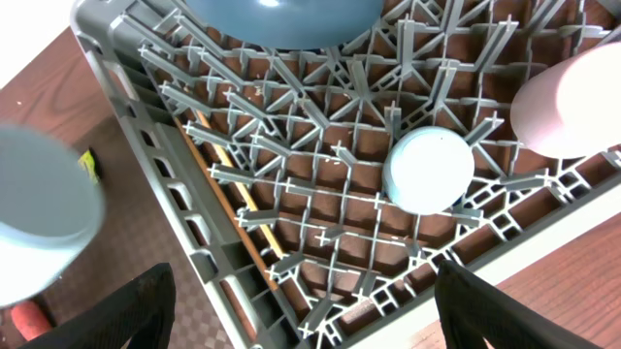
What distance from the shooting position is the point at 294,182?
33.9 cm

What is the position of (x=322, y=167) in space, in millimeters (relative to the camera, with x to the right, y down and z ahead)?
(17, -7, 351)

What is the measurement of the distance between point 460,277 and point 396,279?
24.1 cm

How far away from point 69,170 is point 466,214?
318mm

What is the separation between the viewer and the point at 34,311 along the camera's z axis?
0.425 meters

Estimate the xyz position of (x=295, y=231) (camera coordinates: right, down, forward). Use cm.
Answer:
(-1.3, 6.5, 35.3)

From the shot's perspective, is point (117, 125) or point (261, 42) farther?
point (117, 125)

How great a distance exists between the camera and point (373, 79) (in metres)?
0.340

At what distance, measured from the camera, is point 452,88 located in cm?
31.5

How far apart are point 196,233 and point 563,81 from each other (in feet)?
1.058

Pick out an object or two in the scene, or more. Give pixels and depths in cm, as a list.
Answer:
- pale cup (429, 169): 22.2 cm
- pinkish cup (572, 101): 18.7 cm

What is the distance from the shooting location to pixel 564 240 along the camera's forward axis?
25.9 cm

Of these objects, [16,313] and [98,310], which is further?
[16,313]

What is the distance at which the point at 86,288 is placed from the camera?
424 mm

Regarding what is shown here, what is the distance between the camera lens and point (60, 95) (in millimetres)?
480

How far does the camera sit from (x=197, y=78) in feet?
1.293

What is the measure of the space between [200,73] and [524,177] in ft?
1.234

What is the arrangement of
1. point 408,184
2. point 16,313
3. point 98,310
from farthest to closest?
point 16,313 → point 408,184 → point 98,310
